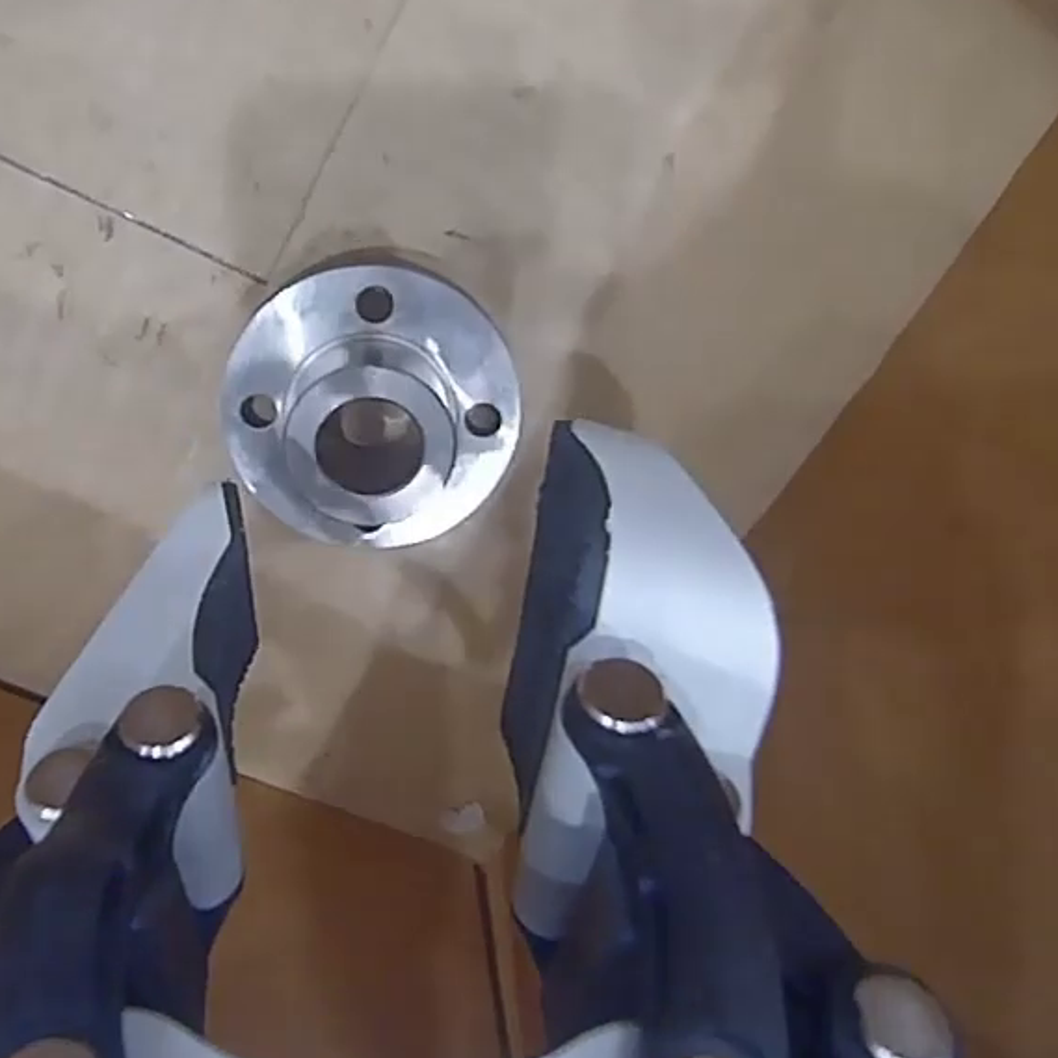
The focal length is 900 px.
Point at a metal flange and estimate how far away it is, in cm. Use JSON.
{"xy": [370, 417], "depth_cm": 16.1}
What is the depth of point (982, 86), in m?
0.149
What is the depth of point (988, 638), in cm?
12.8
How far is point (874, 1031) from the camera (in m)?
0.065
